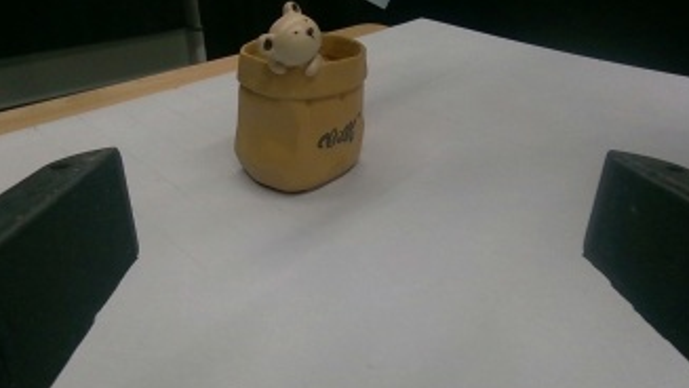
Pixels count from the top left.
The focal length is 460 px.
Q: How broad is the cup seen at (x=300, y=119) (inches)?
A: Probably around 2.8in.
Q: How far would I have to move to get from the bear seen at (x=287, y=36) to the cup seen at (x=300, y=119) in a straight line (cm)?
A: It's about 4.6cm.
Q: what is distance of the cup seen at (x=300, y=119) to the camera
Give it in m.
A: Around 0.253m.
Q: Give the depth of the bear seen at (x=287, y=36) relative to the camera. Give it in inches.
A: It's roughly 8.8in from the lens.
